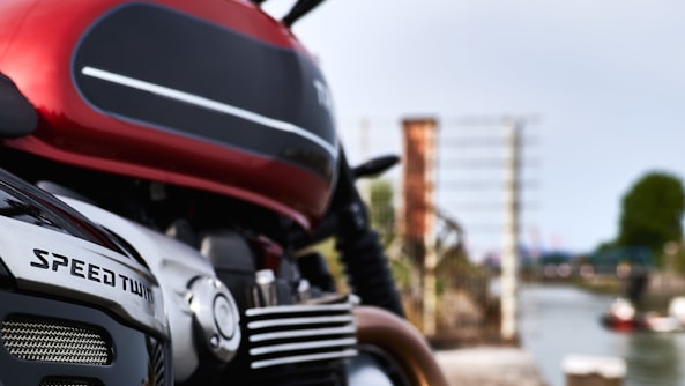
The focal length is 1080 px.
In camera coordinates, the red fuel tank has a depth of 1153 mm.
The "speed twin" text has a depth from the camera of 910 mm.
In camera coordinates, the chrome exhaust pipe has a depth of 1585 mm.
